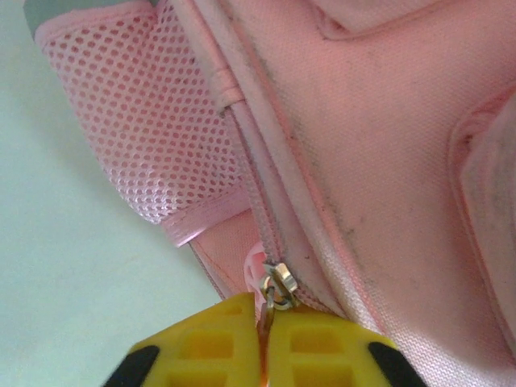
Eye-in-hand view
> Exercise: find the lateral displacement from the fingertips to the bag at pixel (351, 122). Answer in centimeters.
right by 2.1 cm
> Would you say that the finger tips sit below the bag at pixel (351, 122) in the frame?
yes
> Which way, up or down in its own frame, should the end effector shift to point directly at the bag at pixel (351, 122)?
up
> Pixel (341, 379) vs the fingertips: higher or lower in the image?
lower
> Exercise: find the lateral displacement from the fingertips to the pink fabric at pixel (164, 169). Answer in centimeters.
left by 3.6 cm
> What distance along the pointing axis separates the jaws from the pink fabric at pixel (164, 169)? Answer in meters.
~0.038 m
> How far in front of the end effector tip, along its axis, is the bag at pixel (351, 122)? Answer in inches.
~0.3 in
